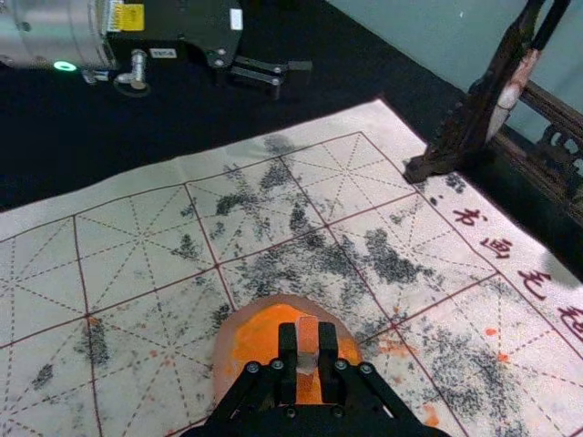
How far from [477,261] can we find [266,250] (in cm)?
17.0

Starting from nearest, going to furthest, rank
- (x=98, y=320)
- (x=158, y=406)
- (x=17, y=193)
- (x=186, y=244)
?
(x=158, y=406)
(x=98, y=320)
(x=186, y=244)
(x=17, y=193)

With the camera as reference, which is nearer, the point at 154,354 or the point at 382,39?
the point at 154,354

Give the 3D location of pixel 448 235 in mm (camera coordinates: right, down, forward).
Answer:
(135, 14, 303)

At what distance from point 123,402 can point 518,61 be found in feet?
1.148

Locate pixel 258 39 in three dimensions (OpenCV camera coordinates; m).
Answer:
(-0.046, -0.264, 0.525)

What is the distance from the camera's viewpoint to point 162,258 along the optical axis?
287mm

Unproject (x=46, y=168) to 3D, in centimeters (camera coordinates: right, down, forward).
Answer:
(-23.6, -4.9, 34.6)

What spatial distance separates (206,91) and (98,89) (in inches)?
5.11

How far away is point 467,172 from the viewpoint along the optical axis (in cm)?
35.1

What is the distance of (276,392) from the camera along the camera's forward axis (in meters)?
0.130

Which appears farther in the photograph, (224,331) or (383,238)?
(383,238)

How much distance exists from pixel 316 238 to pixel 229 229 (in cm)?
7.4

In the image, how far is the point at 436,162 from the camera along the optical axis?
0.331m

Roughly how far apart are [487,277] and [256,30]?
474 mm

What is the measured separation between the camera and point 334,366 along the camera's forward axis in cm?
13.9

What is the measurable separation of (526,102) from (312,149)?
188 millimetres

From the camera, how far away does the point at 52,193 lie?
0.327 metres

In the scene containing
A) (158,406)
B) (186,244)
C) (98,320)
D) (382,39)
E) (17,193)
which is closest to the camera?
(158,406)

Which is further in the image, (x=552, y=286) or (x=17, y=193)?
(x=17, y=193)

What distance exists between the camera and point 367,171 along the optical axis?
35.2 centimetres

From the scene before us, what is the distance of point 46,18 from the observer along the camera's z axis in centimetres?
23.7

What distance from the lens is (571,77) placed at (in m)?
0.335
